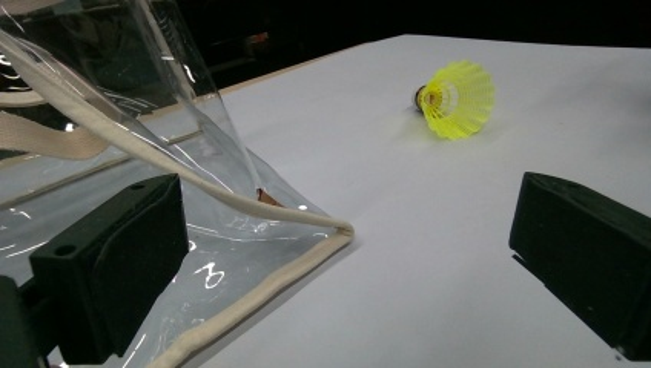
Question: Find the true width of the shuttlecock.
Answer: Just about 2.6 inches.

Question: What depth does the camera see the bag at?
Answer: It's 11.3 inches away.

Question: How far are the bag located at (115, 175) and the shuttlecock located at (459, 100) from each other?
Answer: 12.1 inches or so.

